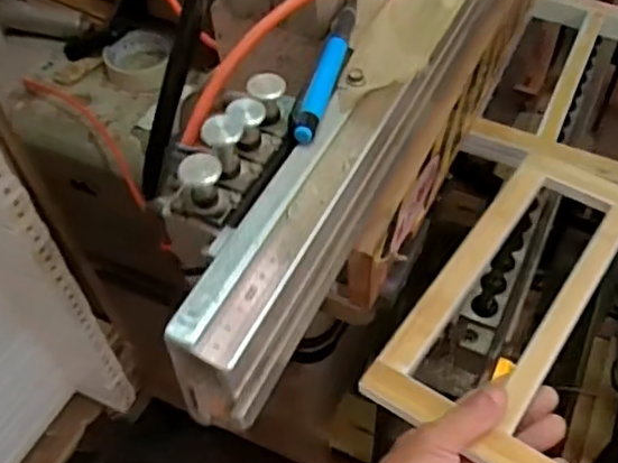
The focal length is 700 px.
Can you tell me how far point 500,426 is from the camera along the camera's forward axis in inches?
17.80

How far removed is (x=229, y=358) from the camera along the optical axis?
0.968ft

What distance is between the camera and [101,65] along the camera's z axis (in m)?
0.956

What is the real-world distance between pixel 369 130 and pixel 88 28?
2.293 feet

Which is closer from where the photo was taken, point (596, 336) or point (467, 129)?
point (467, 129)

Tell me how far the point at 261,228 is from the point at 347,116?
0.296 feet

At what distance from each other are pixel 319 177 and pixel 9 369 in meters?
0.561

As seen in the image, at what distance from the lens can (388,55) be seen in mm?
398

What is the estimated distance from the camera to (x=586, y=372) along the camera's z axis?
1079 millimetres

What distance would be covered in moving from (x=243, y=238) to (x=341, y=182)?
64 millimetres

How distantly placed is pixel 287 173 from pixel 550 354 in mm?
254

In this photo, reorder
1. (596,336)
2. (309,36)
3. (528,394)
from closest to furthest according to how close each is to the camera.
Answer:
(309,36)
(528,394)
(596,336)

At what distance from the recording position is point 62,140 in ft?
3.070

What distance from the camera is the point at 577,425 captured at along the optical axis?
101.6 centimetres

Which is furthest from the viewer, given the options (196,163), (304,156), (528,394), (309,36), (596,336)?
(596,336)

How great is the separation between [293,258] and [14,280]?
0.414 meters

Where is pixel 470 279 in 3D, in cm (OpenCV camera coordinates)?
(12.8, 3.8, 54.0)

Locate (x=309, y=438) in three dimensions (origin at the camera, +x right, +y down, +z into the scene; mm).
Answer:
(1, 363, 1216)

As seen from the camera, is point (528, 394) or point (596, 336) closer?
point (528, 394)

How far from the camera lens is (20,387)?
801mm

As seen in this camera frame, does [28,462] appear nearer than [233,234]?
No

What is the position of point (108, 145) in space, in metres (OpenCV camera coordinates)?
(-0.248, -0.107, 0.894)

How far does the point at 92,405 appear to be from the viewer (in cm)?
88.9
